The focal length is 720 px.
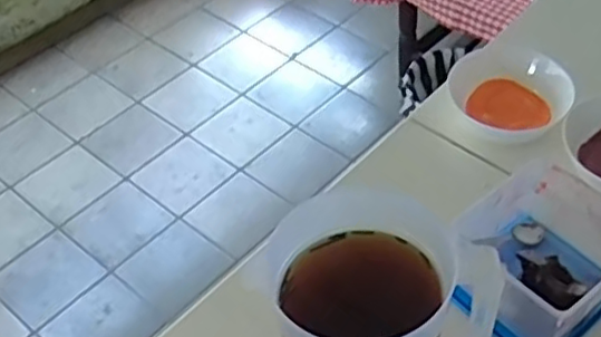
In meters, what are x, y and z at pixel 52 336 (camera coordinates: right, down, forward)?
(-0.554, 0.379, 1.677)

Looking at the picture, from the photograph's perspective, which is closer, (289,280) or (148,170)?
(289,280)

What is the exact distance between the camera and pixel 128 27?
2532 millimetres

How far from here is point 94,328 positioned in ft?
5.535

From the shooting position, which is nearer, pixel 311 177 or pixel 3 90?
pixel 311 177

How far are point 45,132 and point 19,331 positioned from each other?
2.230ft

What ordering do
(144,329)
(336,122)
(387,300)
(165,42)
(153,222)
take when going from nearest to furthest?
(387,300) < (144,329) < (153,222) < (336,122) < (165,42)

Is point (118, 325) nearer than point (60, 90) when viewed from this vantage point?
Yes

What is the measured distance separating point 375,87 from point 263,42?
438mm

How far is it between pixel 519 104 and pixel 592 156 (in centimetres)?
11.8

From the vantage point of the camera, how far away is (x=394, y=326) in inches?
21.31

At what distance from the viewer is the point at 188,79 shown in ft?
7.633

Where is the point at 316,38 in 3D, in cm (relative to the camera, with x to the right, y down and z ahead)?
(5.5, -43.6, 247.2)

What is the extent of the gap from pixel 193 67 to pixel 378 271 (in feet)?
6.226

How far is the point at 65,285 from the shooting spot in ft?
5.841

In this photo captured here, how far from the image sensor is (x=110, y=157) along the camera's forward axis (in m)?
2.097

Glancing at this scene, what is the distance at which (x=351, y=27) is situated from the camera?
2500 millimetres

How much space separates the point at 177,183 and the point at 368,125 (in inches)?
23.84

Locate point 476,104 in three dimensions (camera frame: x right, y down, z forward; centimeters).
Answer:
(22.3, -8.2, 90.6)

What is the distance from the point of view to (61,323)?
66.92 inches

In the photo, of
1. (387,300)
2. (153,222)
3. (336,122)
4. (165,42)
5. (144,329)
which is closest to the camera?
(387,300)

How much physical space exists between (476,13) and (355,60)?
686mm

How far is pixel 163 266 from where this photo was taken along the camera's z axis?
1.802m
